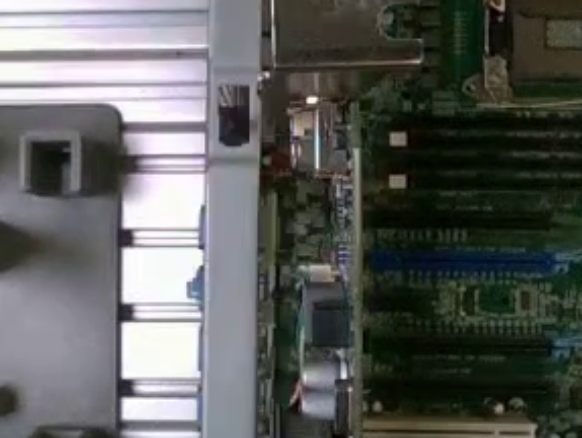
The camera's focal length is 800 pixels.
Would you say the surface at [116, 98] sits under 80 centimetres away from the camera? Yes.
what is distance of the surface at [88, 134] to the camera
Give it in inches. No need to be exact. 17 inches.
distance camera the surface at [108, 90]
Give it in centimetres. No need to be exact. 43 centimetres.
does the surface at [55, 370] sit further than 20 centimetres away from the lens Yes.
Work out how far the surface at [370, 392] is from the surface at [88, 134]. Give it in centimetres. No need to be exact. 20 centimetres.
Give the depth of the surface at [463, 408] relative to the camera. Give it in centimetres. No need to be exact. 40 centimetres.
